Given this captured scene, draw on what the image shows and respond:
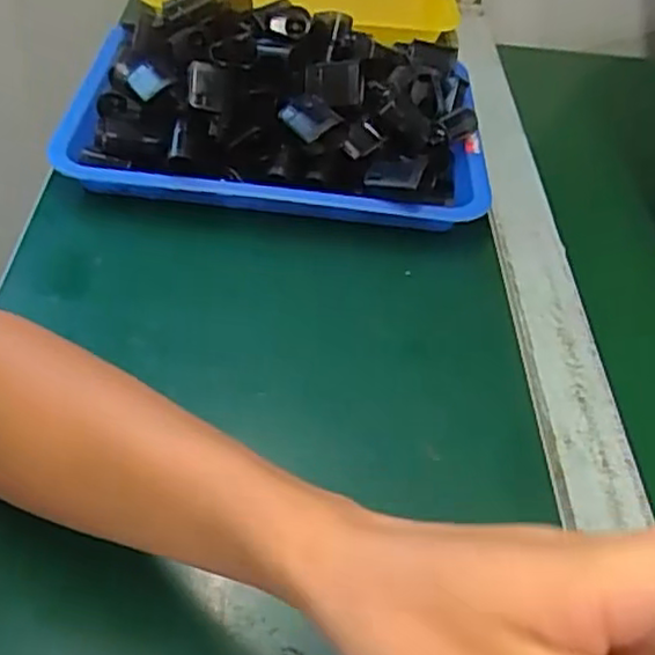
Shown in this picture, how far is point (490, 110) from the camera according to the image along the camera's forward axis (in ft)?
2.634

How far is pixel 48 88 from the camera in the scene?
3.506ft

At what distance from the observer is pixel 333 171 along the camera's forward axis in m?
0.574

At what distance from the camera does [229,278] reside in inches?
21.45

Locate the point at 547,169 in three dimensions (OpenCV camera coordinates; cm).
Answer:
(41.3, -29.9, 146.9)

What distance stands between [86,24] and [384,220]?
0.641 metres

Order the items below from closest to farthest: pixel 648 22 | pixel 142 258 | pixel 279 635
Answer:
1. pixel 279 635
2. pixel 142 258
3. pixel 648 22

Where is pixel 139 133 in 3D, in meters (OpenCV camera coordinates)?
(-0.142, -0.145, 0.559)

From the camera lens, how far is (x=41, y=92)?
1.071 m

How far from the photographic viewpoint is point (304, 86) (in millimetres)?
597

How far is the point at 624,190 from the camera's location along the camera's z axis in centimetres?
146.1

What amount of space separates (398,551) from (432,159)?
0.416 m

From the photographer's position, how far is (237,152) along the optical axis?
56.4 cm

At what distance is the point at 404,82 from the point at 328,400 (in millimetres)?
277

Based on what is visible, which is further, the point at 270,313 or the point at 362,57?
the point at 362,57

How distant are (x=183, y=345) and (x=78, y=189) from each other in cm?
14.7

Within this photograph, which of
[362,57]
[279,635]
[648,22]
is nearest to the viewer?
[279,635]

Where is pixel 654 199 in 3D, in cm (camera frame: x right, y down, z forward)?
(60.5, -23.9, 146.0)

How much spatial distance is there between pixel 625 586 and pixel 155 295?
0.396 m

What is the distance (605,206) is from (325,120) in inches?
43.42

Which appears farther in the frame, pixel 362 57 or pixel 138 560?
pixel 362 57

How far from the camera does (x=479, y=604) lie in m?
0.196

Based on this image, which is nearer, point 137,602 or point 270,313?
point 137,602
